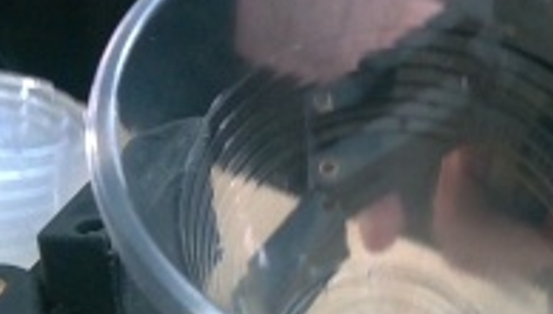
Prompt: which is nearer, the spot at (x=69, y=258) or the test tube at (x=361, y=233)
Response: I can't spot any test tube.

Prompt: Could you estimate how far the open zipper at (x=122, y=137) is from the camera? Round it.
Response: No open zipper in view, so I can't say.

Prompt: What's the camera depth reading for the cup at (x=443, y=155)? Round it.
Response: 0.15 m

